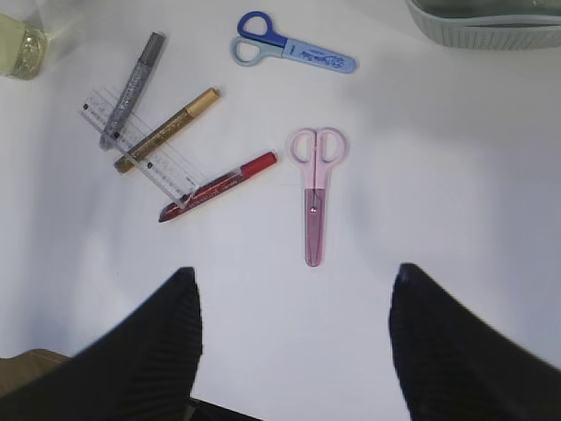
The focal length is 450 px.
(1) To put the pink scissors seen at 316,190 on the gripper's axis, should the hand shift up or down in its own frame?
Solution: down
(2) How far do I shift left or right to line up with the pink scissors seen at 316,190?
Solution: 26 millimeters right
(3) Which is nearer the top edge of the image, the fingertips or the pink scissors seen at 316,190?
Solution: the pink scissors seen at 316,190
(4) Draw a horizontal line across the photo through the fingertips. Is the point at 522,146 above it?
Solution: yes
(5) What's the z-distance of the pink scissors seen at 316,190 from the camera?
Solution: 404 millimeters
